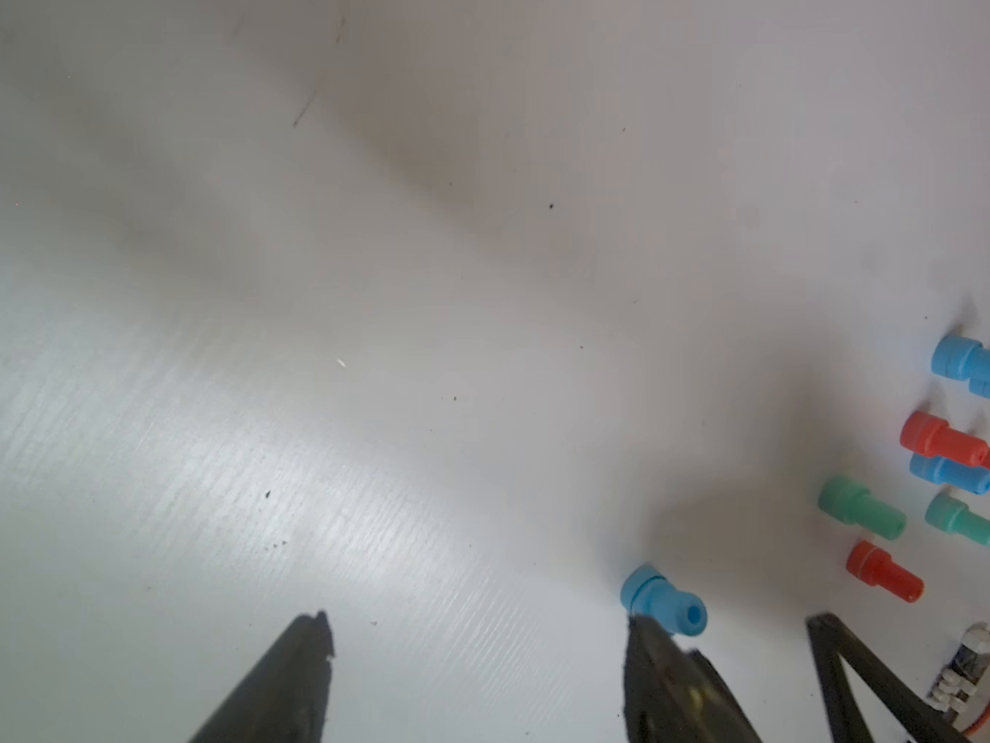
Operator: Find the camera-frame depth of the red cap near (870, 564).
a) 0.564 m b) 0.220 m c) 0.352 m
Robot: c
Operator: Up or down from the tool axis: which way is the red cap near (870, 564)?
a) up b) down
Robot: b
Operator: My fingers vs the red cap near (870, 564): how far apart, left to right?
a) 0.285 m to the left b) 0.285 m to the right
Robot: b
